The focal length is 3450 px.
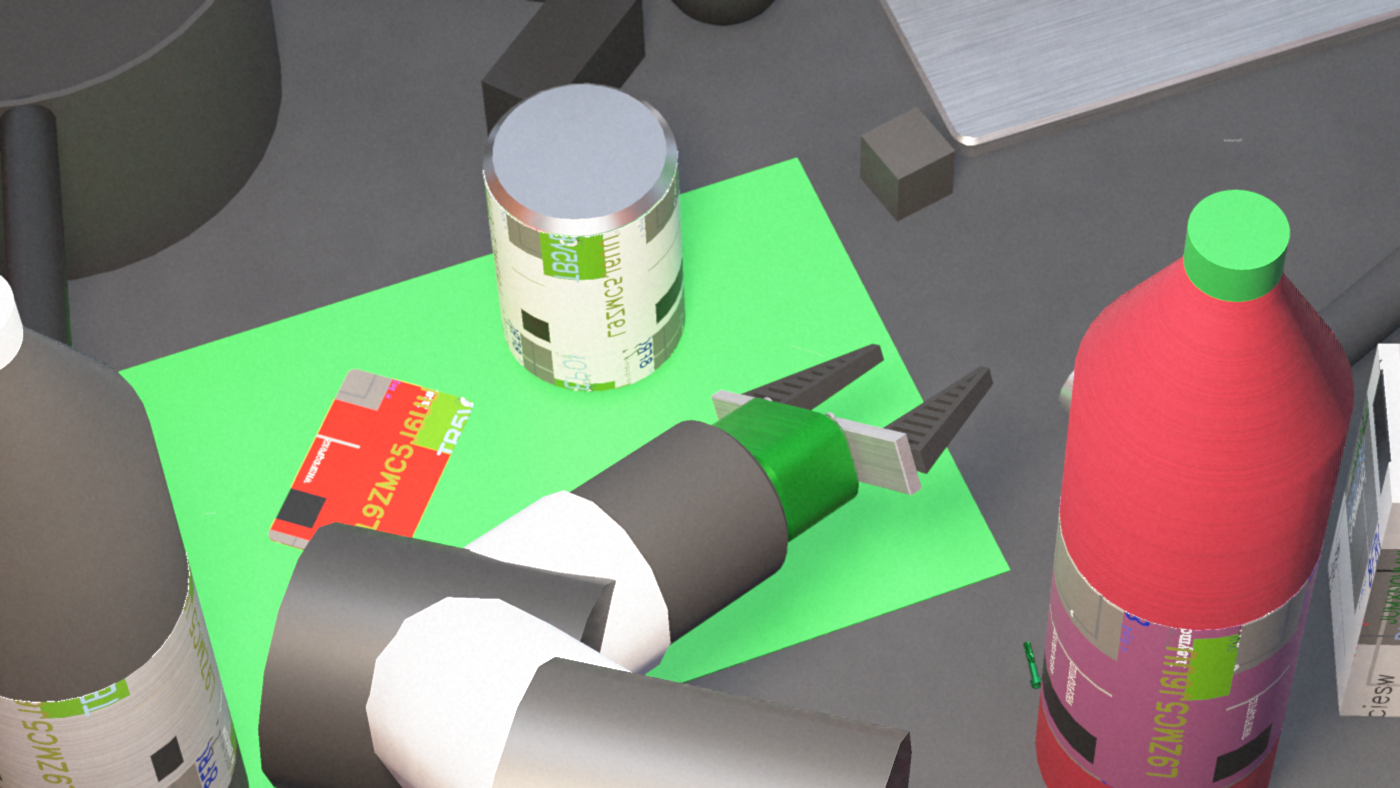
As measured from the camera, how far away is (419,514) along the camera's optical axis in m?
1.34

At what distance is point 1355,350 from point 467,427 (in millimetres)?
351

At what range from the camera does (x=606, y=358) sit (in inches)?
53.33

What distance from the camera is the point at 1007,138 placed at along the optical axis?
4.718ft

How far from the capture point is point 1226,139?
1445 mm

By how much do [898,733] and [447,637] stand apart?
0.688ft

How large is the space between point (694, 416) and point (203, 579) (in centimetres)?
20.3

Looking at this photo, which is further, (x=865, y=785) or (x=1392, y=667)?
(x=1392, y=667)

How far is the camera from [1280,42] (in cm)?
145.9

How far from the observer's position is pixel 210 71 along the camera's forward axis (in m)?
1.37

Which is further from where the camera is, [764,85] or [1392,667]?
[764,85]

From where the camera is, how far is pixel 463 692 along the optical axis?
3.368ft

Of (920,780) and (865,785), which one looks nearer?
(865,785)

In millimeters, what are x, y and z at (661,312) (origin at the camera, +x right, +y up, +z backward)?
(-15, 32, -1352)

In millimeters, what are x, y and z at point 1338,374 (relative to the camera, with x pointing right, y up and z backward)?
(199, 6, -1075)

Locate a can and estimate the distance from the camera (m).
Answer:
[586,236], 1.290 m

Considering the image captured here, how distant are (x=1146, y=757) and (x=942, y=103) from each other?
1.158 feet

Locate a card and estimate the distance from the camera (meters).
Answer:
(373, 459), 1.361 meters

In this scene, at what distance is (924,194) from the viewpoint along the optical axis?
1421 mm
